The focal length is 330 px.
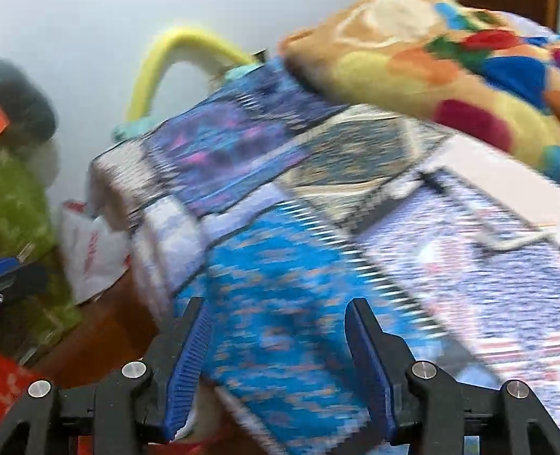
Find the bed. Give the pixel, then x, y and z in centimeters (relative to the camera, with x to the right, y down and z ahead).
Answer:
(391,246), at (11.6, 2.0, 33.0)

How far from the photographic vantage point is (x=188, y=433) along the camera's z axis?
0.510 metres

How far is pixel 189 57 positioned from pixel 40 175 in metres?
0.718

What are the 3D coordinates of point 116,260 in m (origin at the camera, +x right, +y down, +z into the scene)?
(-0.533, 0.109, 0.980)

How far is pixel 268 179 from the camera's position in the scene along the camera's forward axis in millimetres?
444

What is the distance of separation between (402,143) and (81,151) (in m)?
1.086

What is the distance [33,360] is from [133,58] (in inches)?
44.10

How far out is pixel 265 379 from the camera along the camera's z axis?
0.329m

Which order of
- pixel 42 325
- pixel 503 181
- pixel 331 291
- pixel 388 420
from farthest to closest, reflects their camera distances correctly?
pixel 42 325 > pixel 503 181 > pixel 331 291 > pixel 388 420

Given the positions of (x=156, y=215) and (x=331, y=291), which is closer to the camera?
(x=331, y=291)

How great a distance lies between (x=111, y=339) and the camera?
0.856 meters

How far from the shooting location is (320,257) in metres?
0.340

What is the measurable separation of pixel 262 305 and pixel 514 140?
17.27 inches

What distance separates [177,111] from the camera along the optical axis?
121.6cm

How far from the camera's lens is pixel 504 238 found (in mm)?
300

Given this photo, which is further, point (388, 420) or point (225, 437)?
point (225, 437)

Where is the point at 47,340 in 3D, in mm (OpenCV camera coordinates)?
(-758, 371, 833)

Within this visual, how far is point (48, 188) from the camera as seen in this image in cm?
98.9

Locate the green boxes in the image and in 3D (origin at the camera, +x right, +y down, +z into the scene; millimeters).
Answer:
[13,214], at (-608, -29, 570)
